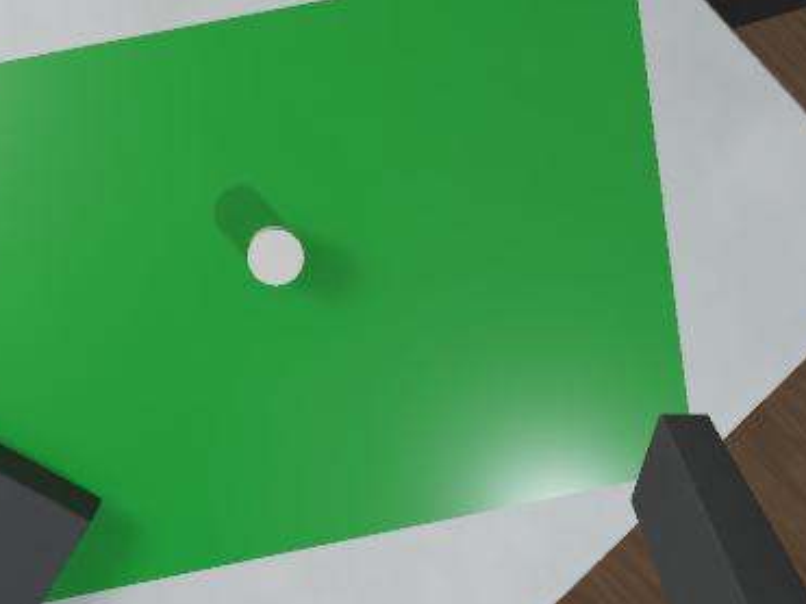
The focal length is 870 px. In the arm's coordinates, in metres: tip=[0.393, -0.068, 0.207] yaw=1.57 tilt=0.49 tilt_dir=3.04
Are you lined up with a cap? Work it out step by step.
Cap: pixel (274, 255)
Going straight down, the gripper lands at: (280, 261)
Offset right in the image ≈ -0.003 m
Offset up in the image ≈ 0.003 m
Image right, in the arm's axes = (cos(yaw), sin(yaw)) = (cos(1.57), sin(1.57)) = (0.001, 1.000)
Image up, in the arm's axes = (-sin(yaw), cos(yaw)) = (-1.000, 0.001)
Move = offset right × image right + offset up × image up = -0.003 × (0.001, 1.000) + 0.003 × (-1.000, 0.001) = (-0.003, -0.003) m
Goal = tip + move = (0.393, -0.068) + (-0.003, -0.003) = (0.390, -0.071) m
Distance to move = √((-0.003)² + (-0.003)²) = 0.004 m
Lined up (within 0.02 m)? 0.004 < 0.02, so yes
